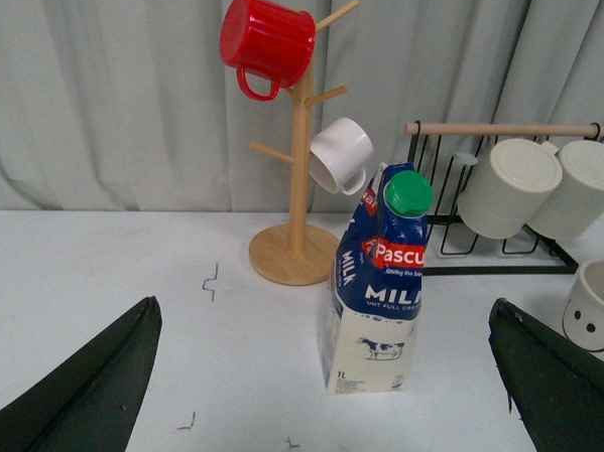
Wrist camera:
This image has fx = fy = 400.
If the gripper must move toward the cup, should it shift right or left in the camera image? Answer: Right
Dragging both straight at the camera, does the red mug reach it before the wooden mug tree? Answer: Yes
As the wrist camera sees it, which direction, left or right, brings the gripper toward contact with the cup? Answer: Right
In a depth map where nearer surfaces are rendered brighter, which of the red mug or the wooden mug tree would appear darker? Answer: The wooden mug tree
